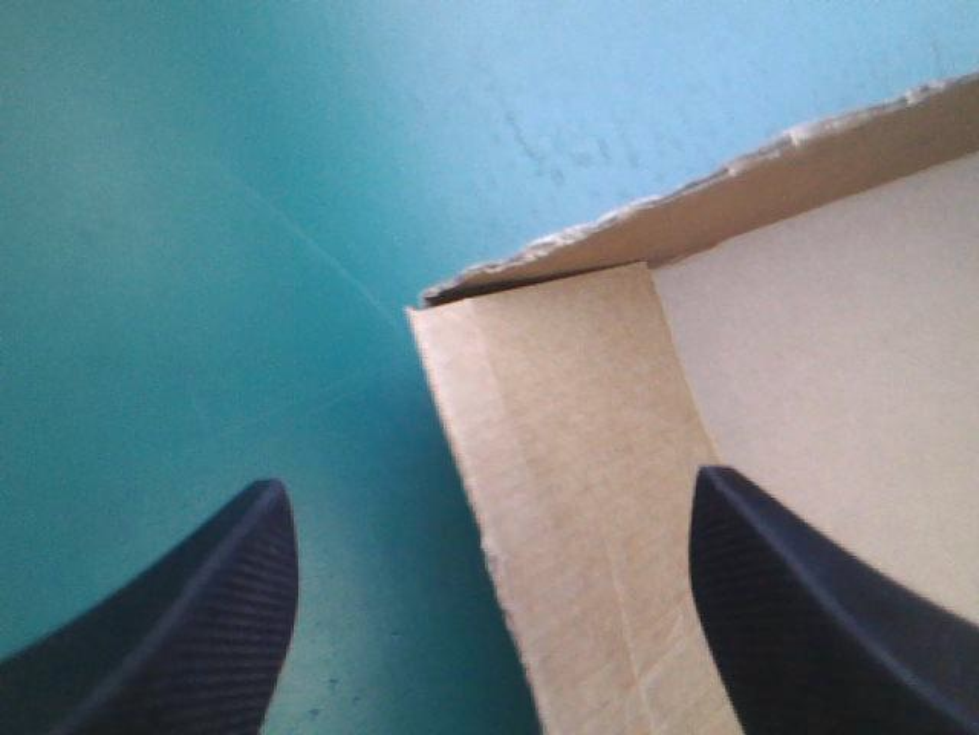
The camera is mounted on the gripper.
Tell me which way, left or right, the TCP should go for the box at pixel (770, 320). Right
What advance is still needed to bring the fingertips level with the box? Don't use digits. Fifteen centimetres
